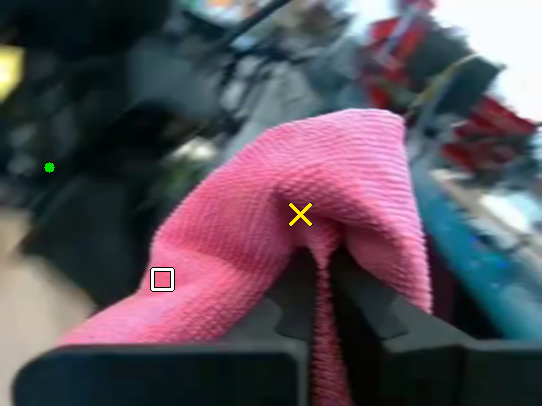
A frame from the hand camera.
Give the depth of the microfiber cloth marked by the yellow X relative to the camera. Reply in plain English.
Relative to the camera, the microfiber cloth marked by the yellow X sits at a depth of 92 millimeters.
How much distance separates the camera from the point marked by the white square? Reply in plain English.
The picture puts the point marked by the white square at a depth of 93 millimeters.
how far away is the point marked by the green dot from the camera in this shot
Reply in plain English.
Along the camera's viewing axis, the point marked by the green dot is 169 millimeters out.
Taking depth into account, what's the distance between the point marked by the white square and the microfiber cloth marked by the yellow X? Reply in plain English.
A string stretched from the point marked by the white square to the microfiber cloth marked by the yellow X would measure 38 millimeters.
